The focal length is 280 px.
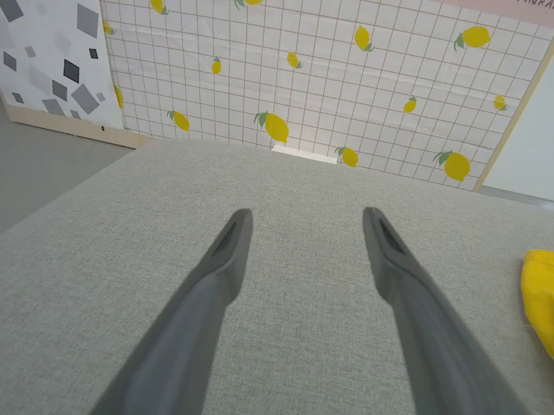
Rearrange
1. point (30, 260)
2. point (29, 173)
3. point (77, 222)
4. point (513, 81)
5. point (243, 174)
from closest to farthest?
point (30, 260) → point (77, 222) → point (243, 174) → point (513, 81) → point (29, 173)

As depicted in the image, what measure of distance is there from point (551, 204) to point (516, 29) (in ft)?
2.423

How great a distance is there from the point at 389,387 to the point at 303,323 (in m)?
0.067

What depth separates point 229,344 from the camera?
19.3 centimetres

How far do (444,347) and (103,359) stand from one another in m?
0.199

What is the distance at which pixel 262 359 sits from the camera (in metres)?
0.187

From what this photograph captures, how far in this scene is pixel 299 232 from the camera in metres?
0.285

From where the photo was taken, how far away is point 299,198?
333 millimetres

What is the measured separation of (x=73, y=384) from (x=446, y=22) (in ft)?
3.019

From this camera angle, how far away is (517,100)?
2.294 ft

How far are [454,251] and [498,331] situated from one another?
8.8 cm

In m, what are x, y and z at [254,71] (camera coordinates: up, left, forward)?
(0.408, 0.066, 0.836)

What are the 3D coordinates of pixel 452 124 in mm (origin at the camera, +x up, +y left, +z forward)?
(244, -510, 777)

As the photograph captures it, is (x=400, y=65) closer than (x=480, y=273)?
No

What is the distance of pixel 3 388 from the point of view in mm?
164

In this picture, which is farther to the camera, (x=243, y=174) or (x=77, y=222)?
(x=243, y=174)

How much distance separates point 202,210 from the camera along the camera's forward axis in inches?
12.05

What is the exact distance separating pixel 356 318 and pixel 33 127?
1.509 m

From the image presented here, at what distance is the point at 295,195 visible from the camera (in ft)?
1.112

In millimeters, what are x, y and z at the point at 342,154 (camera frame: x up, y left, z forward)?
(178, -217, 917)

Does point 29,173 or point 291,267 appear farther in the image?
point 29,173

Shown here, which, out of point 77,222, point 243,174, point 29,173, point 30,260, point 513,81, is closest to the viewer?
point 30,260

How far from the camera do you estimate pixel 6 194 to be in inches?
33.39
